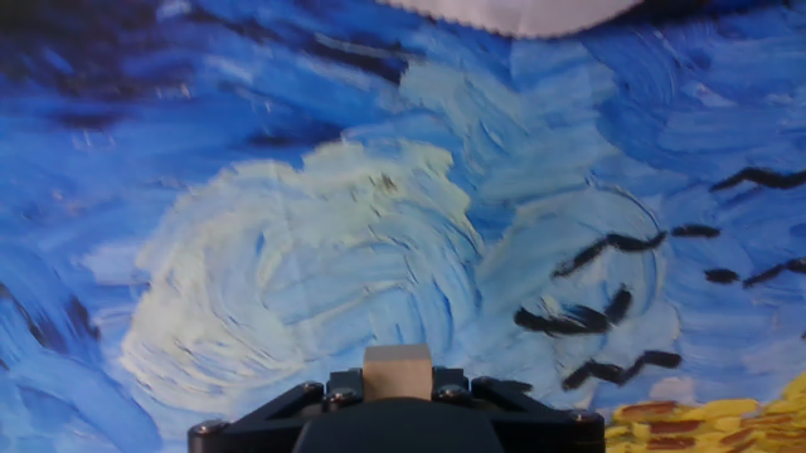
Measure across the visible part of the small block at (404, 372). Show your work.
True size ≈ 1.7 cm
Endpoints: (363, 373), (432, 372)
Size in pixels = √((432 - 363)² + (373 - 372)²) = 69 px
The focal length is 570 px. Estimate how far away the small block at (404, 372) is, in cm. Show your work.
Distance from the camera = focal length × true size / size in pixels = 570 × 1.7 / 69 = 14.0 cm
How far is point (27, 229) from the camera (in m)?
0.33
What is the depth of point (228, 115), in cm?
33.1
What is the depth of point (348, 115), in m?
0.33
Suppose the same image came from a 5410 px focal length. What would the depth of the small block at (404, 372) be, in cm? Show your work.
Distance from the camera = focal length × true size / size in pixels = 5410 × 1.7 / 69 = 133.3 cm
